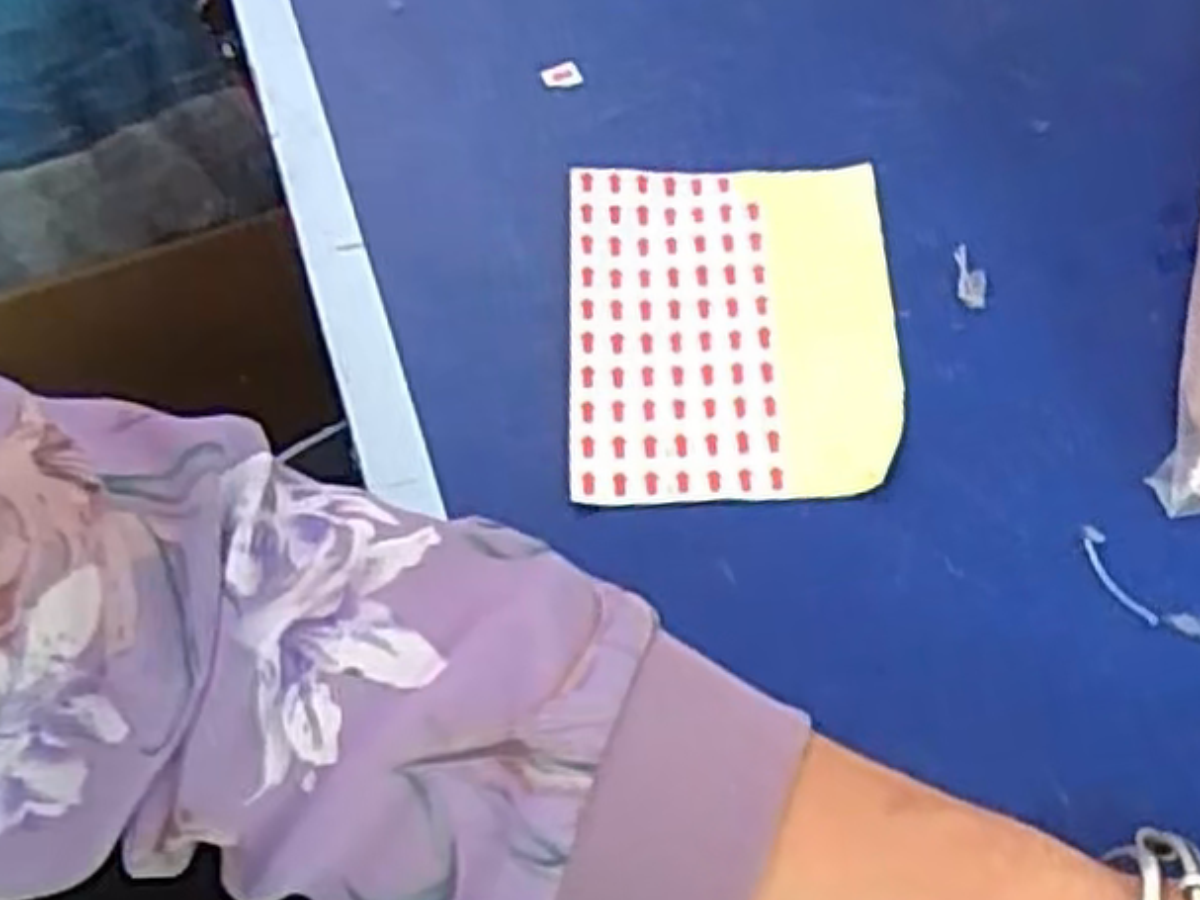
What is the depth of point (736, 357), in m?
0.43
